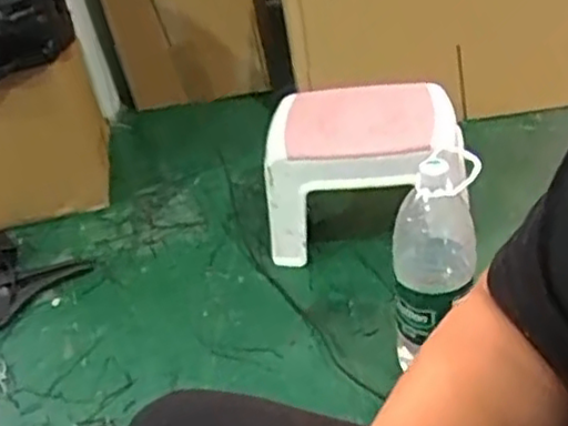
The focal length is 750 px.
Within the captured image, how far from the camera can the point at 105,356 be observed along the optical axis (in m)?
1.109

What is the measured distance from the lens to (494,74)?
55.22 inches

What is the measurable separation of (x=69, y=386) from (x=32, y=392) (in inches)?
2.13

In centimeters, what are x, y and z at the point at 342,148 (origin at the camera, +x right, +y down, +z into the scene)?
(9.0, -10.0, 115.9)

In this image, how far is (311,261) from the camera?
1214 mm

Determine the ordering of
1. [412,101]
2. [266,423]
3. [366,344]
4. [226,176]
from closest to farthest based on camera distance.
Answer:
1. [266,423]
2. [366,344]
3. [412,101]
4. [226,176]

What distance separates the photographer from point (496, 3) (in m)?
1.393

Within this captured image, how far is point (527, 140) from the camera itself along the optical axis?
55.94 inches

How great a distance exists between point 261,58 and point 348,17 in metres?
0.227

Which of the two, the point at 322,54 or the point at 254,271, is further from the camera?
the point at 322,54

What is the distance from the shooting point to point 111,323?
1.171 m

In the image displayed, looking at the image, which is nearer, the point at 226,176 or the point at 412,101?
the point at 412,101

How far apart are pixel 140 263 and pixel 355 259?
0.371m

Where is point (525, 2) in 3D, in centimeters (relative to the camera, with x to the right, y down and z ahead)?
(45.0, -39.3, 138.6)

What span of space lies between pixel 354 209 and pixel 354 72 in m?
0.257

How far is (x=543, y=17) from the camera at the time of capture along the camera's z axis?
1389 mm

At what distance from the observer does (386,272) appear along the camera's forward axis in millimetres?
1152

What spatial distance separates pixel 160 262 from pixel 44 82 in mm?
357

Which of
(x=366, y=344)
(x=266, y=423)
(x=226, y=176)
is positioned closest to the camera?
(x=266, y=423)

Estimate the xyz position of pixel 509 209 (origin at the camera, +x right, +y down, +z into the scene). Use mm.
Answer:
(436, -7, 1434)

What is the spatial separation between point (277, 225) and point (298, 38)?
0.434 meters

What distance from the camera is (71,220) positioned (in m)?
1.377

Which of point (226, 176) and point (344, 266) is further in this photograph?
point (226, 176)
